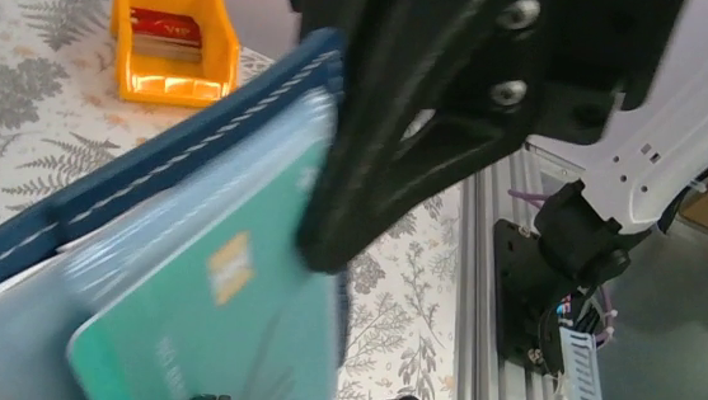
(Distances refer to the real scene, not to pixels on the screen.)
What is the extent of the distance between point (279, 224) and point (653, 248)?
32.87 inches

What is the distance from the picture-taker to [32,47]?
568 mm

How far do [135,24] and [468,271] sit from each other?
0.473 m

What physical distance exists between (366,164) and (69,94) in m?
0.542

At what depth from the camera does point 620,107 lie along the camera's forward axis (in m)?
0.149

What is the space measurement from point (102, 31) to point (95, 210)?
662 mm

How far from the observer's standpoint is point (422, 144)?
134mm

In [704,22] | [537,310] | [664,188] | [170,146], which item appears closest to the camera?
[170,146]

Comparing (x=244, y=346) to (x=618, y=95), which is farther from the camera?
(x=618, y=95)

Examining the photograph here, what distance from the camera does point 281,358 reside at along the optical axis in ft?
0.359

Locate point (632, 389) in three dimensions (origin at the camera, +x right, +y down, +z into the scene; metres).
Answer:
(0.289, 0.199, 0.593)

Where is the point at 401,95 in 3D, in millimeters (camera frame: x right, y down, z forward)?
(8, -19, 102)

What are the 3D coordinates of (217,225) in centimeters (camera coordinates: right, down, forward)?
(-2.0, 0.4, 8.1)

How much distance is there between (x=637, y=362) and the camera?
0.625 meters

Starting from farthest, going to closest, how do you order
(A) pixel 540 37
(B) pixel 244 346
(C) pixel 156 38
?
1. (C) pixel 156 38
2. (A) pixel 540 37
3. (B) pixel 244 346

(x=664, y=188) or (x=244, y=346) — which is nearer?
(x=244, y=346)

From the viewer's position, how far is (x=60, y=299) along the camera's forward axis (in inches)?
2.50

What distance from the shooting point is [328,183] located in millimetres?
100

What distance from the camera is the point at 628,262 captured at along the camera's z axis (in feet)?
1.698

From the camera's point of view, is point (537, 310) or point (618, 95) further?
point (537, 310)

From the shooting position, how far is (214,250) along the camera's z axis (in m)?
0.081

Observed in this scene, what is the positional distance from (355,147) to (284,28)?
74.0cm
